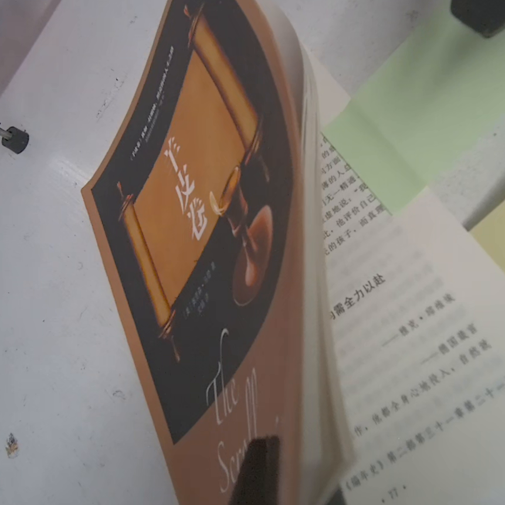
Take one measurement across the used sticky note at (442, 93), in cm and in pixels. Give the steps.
Physical span: about 5.0 cm
Opposite edges: (397, 48), (482, 134)
Span in the image = sqrt((482 - 397)^2 + (134 - 48)^2) = 121 px
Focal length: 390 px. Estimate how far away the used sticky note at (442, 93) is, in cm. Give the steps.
Distance from the camera = focal length * physical span / span in the image = 390 * 5.0 / 121 = 16.1 cm
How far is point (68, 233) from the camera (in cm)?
23.9
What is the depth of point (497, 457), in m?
0.120
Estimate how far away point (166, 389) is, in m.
0.176
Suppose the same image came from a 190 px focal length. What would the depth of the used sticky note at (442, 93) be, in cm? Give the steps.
Distance from the camera = focal length * physical span / span in the image = 190 * 5.0 / 121 = 7.9 cm
